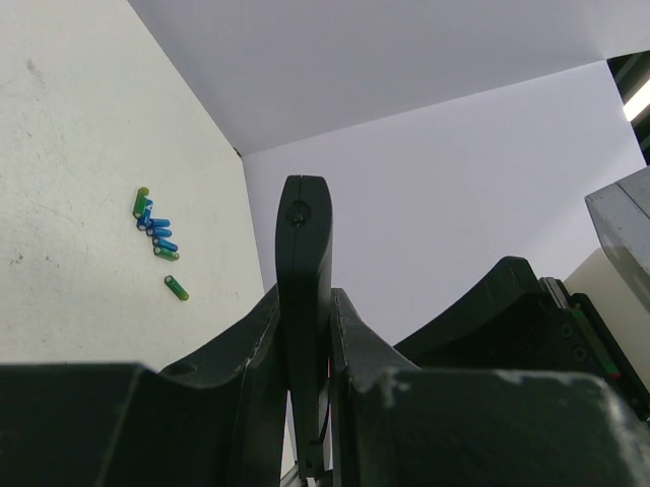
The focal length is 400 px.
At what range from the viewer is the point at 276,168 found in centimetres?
101.2

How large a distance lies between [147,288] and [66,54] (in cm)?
24.6

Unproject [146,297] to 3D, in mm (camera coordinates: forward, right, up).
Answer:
(422, -187, -53)

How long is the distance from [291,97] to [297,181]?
2.685ft

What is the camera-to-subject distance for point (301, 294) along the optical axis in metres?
0.09

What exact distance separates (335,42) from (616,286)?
0.70 metres

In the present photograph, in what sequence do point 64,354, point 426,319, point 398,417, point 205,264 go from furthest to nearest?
point 426,319
point 205,264
point 64,354
point 398,417

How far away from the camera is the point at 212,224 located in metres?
0.68

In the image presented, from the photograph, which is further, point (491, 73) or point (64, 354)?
point (491, 73)

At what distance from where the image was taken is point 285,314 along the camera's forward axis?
0.10 metres

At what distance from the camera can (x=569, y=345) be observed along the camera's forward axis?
0.505 feet

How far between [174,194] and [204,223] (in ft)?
0.31

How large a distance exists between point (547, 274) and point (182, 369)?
2.984 feet

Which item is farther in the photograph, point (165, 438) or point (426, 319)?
point (426, 319)

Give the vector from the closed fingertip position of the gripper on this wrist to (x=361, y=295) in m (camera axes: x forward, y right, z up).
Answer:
(0.736, 0.089, -0.089)

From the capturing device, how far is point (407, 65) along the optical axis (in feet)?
2.69

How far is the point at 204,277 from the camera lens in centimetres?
58.6

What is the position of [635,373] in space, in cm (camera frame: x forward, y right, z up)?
(14.1, 11.2, -4.5)

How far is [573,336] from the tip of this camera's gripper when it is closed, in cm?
10.4

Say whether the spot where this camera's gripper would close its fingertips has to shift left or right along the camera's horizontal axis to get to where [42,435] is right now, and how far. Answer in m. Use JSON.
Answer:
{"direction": "left", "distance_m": 0.017}

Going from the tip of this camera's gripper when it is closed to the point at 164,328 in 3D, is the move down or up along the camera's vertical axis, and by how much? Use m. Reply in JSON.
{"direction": "down", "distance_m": 0.071}

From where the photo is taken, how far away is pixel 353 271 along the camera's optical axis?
35.60 inches

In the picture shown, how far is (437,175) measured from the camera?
934 mm

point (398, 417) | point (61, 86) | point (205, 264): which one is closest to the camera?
point (398, 417)

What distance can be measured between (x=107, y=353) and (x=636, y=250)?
366mm

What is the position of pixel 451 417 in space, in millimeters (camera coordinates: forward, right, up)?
(31, 10, -13)
